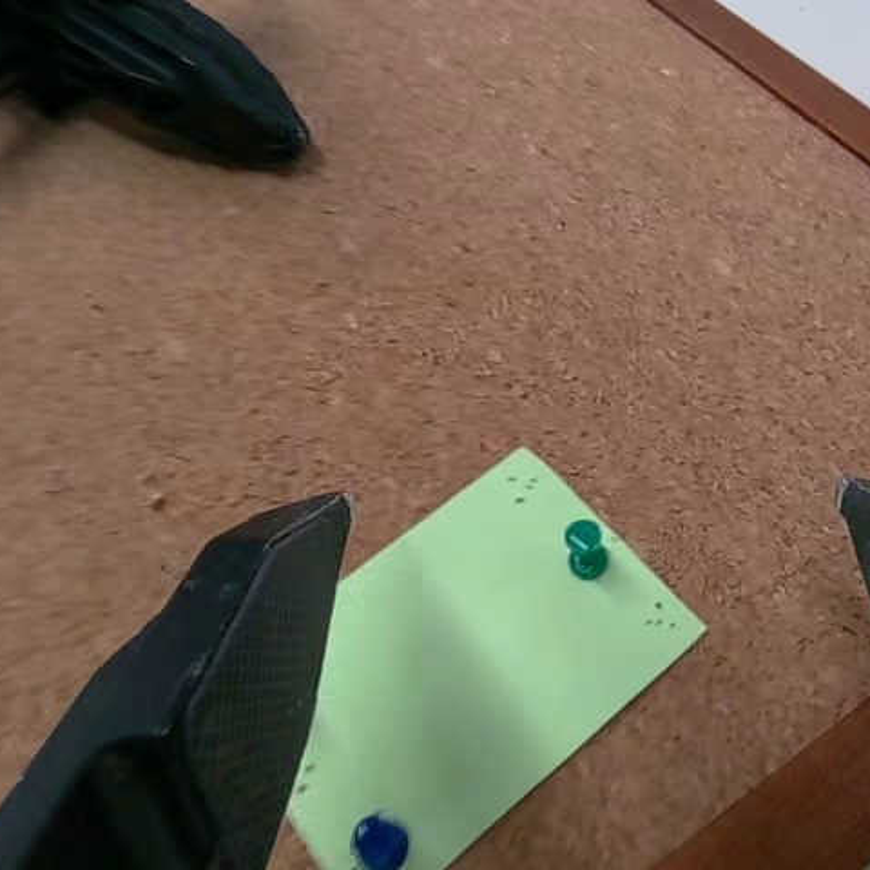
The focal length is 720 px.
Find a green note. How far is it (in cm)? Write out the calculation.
Location: (479, 662)
Endpoints: (356, 573), (543, 780)
Apparent span = √((543 - 356)² + (780 - 573)²) = 279 px
Actual span ≈ 5.0 cm
Distance = focal length · actual span / apparent span = 720 · 5.0 / 279 = 12.9 cm
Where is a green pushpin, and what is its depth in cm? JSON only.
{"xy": [584, 535], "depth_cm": 12.9}
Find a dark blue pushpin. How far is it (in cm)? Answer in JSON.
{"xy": [379, 838], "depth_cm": 10.9}
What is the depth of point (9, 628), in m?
0.131
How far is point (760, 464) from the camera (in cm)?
15.2
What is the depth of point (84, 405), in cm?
15.7
